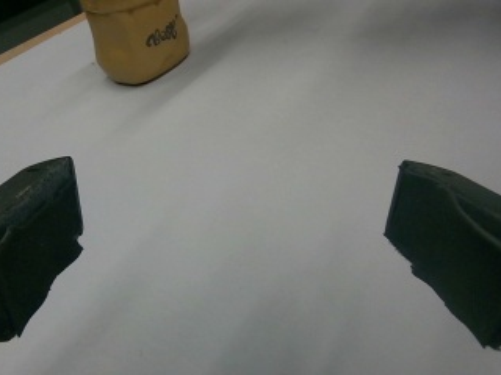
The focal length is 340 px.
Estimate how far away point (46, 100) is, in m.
0.31
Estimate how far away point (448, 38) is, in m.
0.27
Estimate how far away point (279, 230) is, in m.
0.17
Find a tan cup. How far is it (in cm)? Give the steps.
Location: (136, 39)
Opposite edges: (94, 42), (188, 42)
Span in pixels = 188 - 94 = 94 px
Real span: about 8.0 cm
Depth = focal length * real span / span in pixels = 340 * 8.0 / 94 = 28.9 cm
